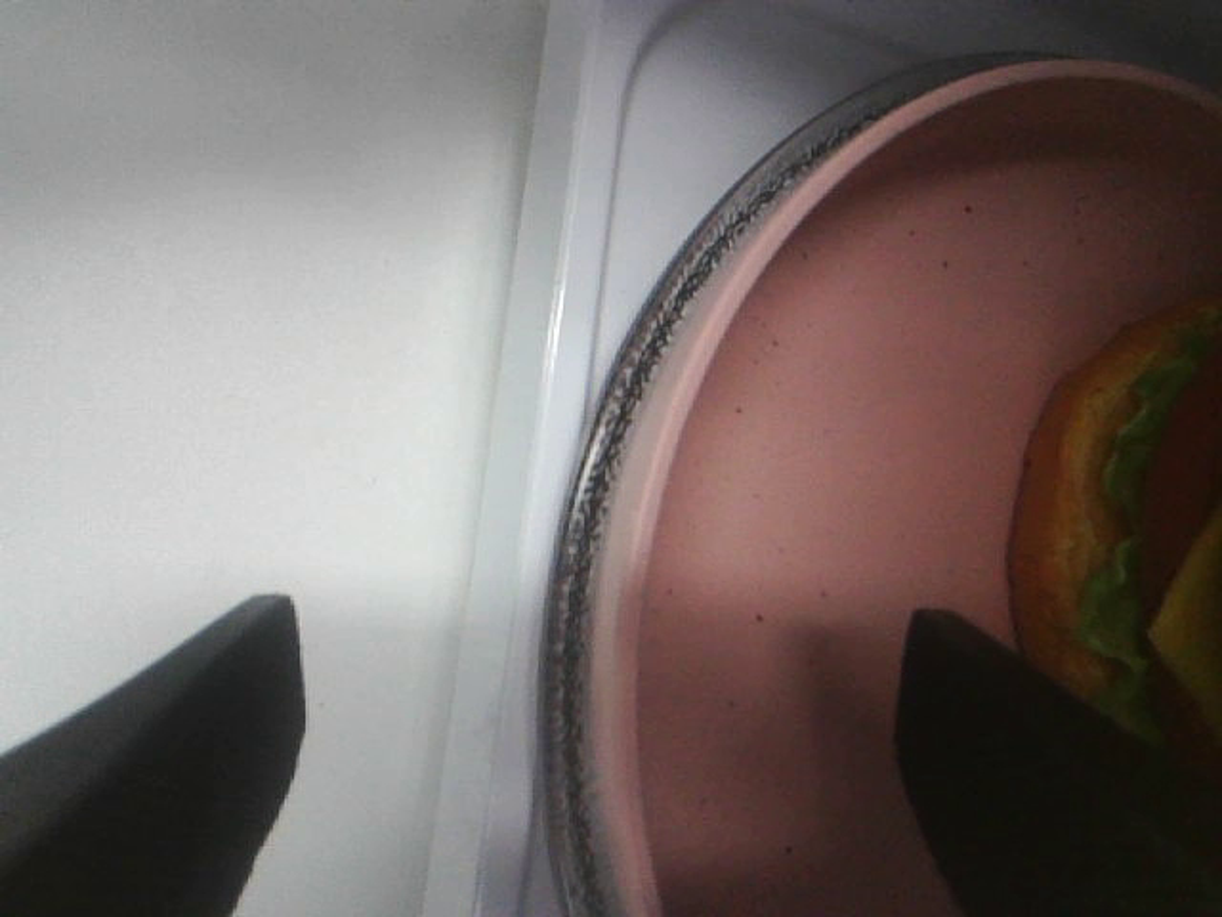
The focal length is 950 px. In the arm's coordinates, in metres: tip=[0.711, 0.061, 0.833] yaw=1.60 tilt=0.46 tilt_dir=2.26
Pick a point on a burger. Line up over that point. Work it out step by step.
Burger: at (1125, 514)
Going straight down, the gripper lands at: (511, 588)
Error right in the picture ≈ 0.102 m
Error up in the picture ≈ 0.012 m
Picture right, in the arm's axes = (cos(yaw), sin(yaw)) = (cos(1.60), sin(1.60)) = (-0.029, 1.000)
Picture up, in the arm's axes = (-sin(yaw), cos(yaw)) = (-1.000, -0.029)
Move = error right * picture right + error up * picture up = 0.102 * (-0.029, 1.000) + 0.012 * (-1.000, -0.029) = (-0.015, 0.102) m
Target = tip + move = (0.711, 0.061) + (-0.015, 0.102) = (0.696, 0.163) m
Length of the move = sqrt((-0.015)^2 + 0.102^2) = 0.103 m
Lined up before the move (within 0.02 m)? 0.103 >= 0.02, so no
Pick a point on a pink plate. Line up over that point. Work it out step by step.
Pink plate: at (820, 480)
Going straight down, the gripper lands at: (511, 588)
Error right in the picture ≈ 0.057 m
Error up in the picture ≈ 0.017 m
Picture right, in the arm's axes = (cos(yaw), sin(yaw)) = (cos(1.60), sin(1.60)) = (-0.029, 1.000)
Picture up, in the arm's axes = (-sin(yaw), cos(yaw)) = (-1.000, -0.029)
Move = error right * picture right + error up * picture up = 0.057 * (-0.029, 1.000) + 0.017 * (-1.000, -0.029) = (-0.019, 0.057) m
Target = tip + move = (0.711, 0.061) + (-0.019, 0.057) = (0.692, 0.118) m
Length of the move = sqrt((-0.019)^2 + 0.057^2) = 0.060 m
Lined up before the move (within 0.02 m)? 0.060 >= 0.02, so no
